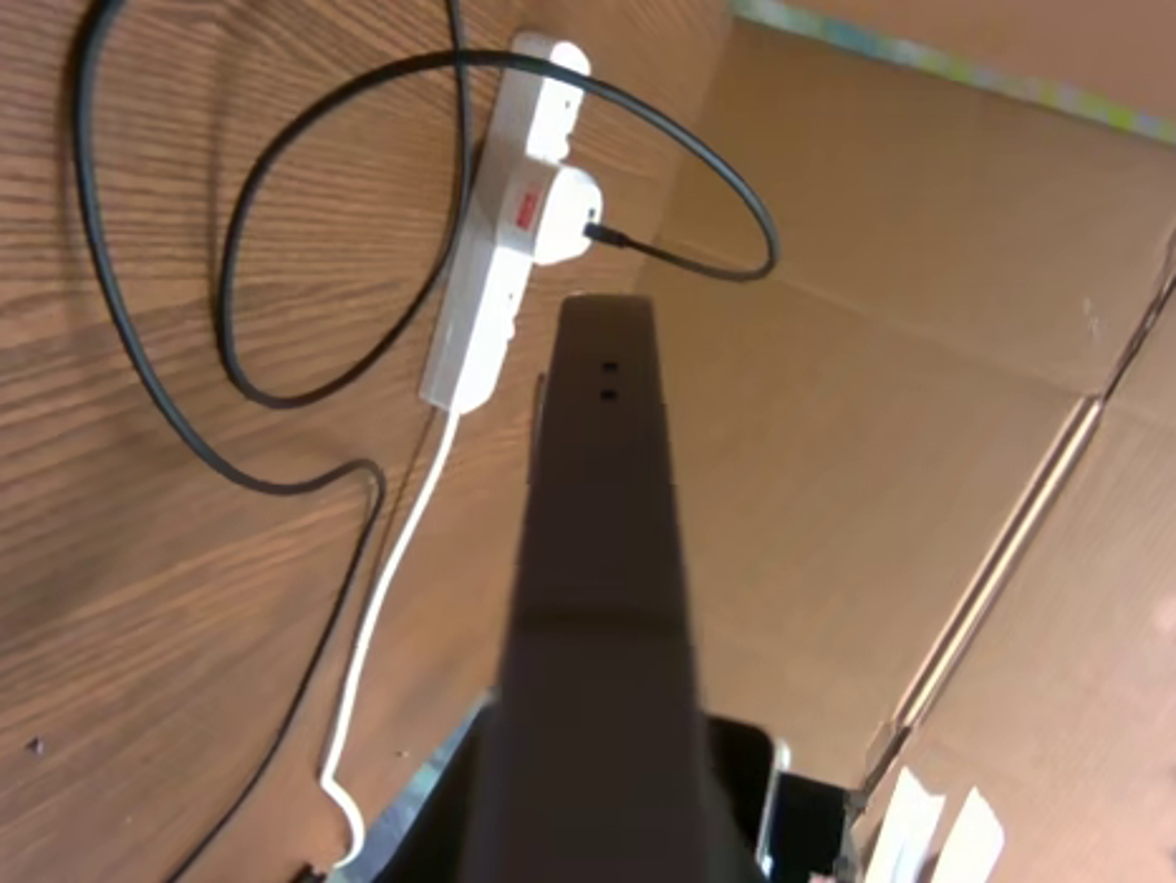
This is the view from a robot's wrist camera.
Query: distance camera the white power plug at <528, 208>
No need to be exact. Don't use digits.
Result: forty-one centimetres
